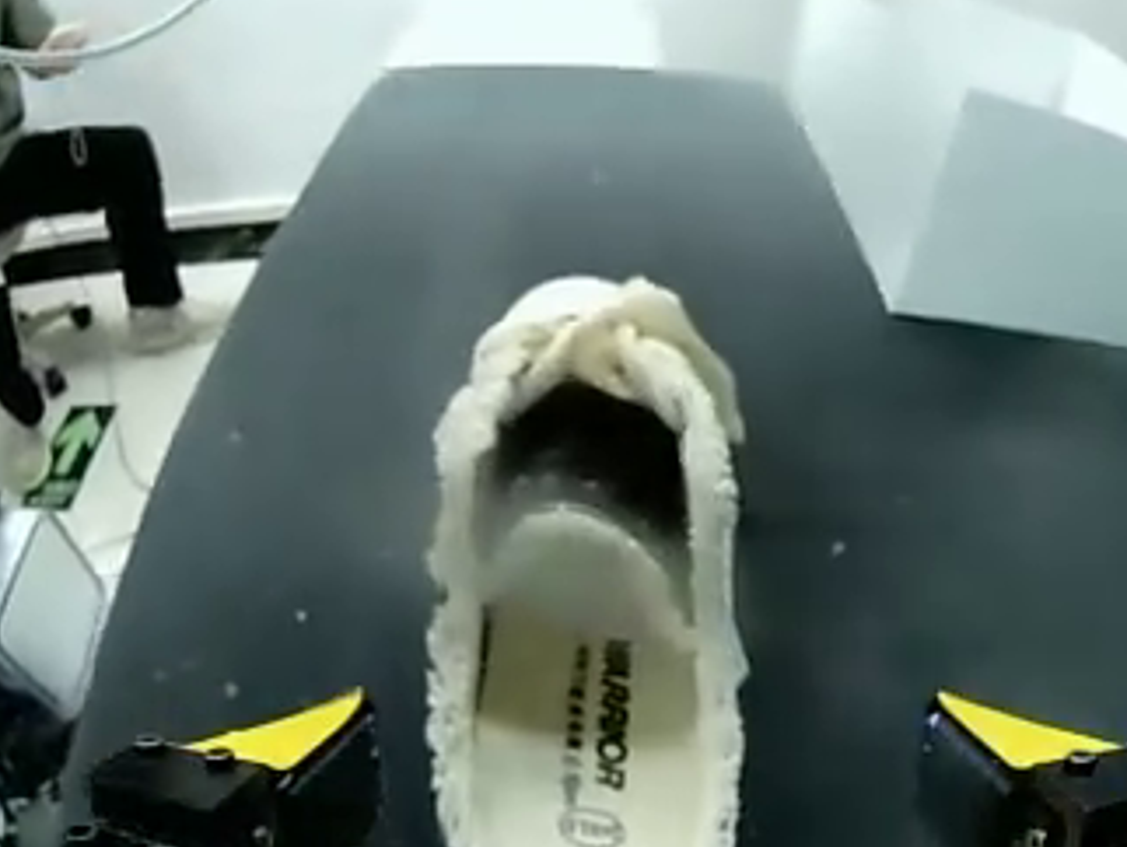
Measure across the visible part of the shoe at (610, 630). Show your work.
Actual size: about 7.4 cm
Edge pixels: (432, 630), (736, 630)
Apparent size = 736 - 432 = 304 px
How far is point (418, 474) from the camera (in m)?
0.289
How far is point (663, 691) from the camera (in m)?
0.200
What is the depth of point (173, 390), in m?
1.308
